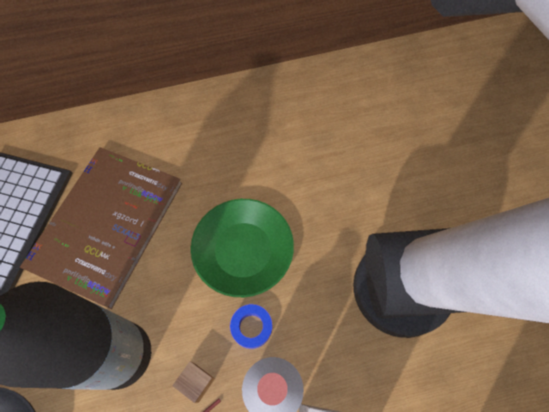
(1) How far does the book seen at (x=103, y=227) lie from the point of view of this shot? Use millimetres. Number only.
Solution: 648
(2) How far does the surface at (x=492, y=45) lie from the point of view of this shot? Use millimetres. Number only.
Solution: 795
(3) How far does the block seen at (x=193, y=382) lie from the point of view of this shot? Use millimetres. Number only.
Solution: 547
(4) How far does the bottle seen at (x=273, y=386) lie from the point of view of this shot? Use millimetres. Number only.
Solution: 439
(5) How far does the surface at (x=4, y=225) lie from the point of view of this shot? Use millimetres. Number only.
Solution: 648
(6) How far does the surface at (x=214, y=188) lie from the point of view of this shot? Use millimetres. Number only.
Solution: 688
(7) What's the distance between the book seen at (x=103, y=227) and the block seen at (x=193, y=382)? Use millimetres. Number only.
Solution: 260
